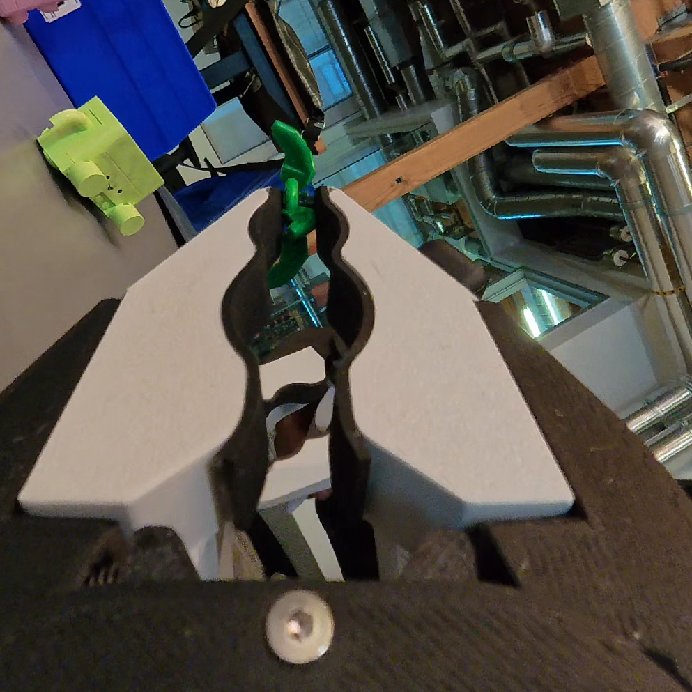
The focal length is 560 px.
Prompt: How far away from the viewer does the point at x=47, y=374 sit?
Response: About 7.9 cm from the camera.

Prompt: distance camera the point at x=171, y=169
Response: The point at x=171, y=169 sits about 203.5 cm away.

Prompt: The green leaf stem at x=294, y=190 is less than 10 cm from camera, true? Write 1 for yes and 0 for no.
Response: 0

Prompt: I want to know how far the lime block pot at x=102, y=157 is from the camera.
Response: It's 28.2 cm away.

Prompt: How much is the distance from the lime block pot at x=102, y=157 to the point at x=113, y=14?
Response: Approximately 19.3 cm.

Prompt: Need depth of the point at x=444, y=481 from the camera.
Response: The camera is 7.1 cm from the point at x=444, y=481.

